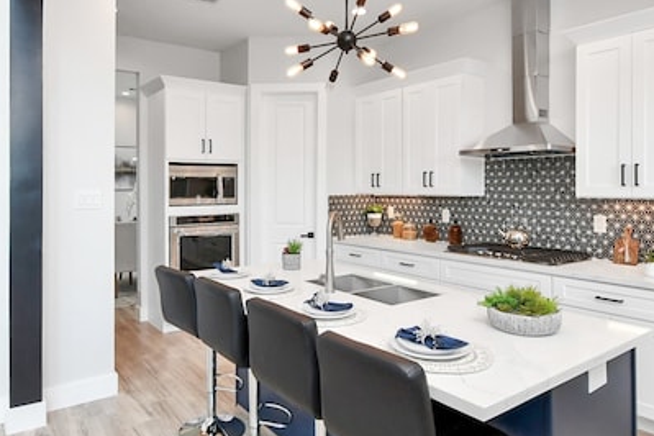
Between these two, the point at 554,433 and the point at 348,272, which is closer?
the point at 554,433

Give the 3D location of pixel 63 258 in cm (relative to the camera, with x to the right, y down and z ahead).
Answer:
(-168, 25, 309)

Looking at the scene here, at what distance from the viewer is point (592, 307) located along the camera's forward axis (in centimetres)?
313

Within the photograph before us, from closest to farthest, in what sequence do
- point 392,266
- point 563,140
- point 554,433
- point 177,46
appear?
point 554,433 < point 563,140 < point 392,266 < point 177,46

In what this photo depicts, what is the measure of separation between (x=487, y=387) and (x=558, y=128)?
303 centimetres

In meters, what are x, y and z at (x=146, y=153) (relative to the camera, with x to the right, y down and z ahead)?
(-1.90, -0.69, 5.10)

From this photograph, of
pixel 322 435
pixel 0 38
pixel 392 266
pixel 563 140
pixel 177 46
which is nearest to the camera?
pixel 322 435

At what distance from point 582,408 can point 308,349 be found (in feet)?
2.97

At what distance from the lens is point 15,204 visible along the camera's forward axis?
8.97 ft

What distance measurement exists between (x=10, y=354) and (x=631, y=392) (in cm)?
305

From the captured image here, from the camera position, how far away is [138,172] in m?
5.23

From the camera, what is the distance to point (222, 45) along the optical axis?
535cm

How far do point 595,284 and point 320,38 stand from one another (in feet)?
11.1

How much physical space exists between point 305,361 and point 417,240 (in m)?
3.41

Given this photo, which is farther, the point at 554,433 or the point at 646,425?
the point at 646,425

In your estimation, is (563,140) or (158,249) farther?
(158,249)

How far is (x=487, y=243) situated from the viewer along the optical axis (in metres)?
4.40

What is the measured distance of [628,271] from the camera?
10.5 feet

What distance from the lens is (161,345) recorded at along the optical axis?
435 cm

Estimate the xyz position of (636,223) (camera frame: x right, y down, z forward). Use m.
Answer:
(2.09, 0.03, 3.48)

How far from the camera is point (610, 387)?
184 cm

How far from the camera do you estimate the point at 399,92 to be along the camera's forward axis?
15.4 ft

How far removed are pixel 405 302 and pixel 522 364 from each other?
3.30 feet
